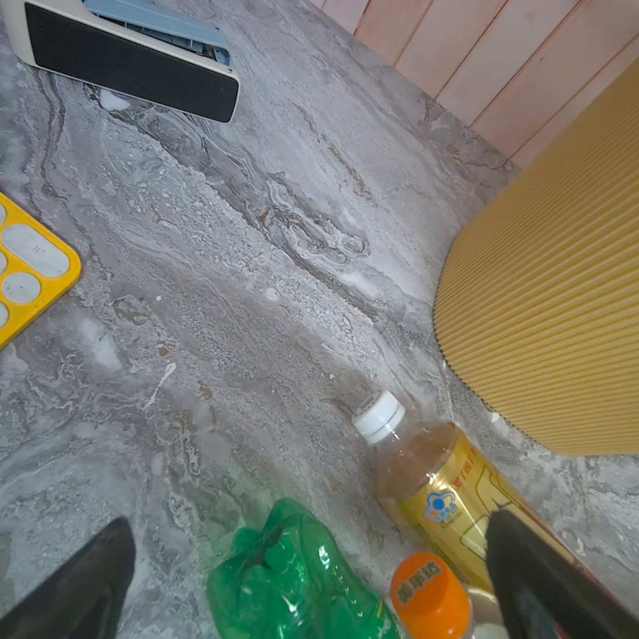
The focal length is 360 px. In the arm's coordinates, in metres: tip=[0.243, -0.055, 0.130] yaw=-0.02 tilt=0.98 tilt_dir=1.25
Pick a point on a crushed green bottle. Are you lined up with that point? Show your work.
Crushed green bottle: pixel (286, 589)
Spot straight below the gripper: (216, 527)
Offset right in the image ≈ 0.022 m
Offset up in the image ≈ -0.021 m
Image right, in the arm's axes = (cos(yaw), sin(yaw)) = (cos(-0.02), sin(-0.02)) = (1.000, -0.020)
Image up, in the arm's axes = (-sin(yaw), cos(yaw)) = (0.020, 1.000)
Move = offset right × image right + offset up × image up = 0.022 × (1.000, -0.020) + (-0.021) × (0.020, 1.000) = (0.022, -0.021) m
Target = tip + move = (0.243, -0.055) + (0.022, -0.021) = (0.265, -0.076) m
Distance to move = √(0.022² + (-0.021)²) = 0.030 m
Lined up (within 0.02 m)? 0.030 ≥ 0.02, so no
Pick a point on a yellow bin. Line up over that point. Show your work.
Yellow bin: pixel (616, 327)
Spot straight below the gripper: (216, 527)
Offset right in the image ≈ 0.188 m
Offset up in the image ≈ 0.092 m
Image right, in the arm's axes = (cos(yaw), sin(yaw)) = (cos(-0.02), sin(-0.02)) = (1.000, -0.020)
Image up, in the arm's axes = (-sin(yaw), cos(yaw)) = (0.020, 1.000)
Move = offset right × image right + offset up × image up = 0.188 × (1.000, -0.020) + 0.092 × (0.020, 1.000) = (0.190, 0.088) m
Target = tip + move = (0.243, -0.055) + (0.190, 0.088) = (0.433, 0.033) m
Distance to move = √(0.190² + 0.088²) = 0.209 m
Lined up already (within 0.02 m)? 0.209 ≥ 0.02, so no
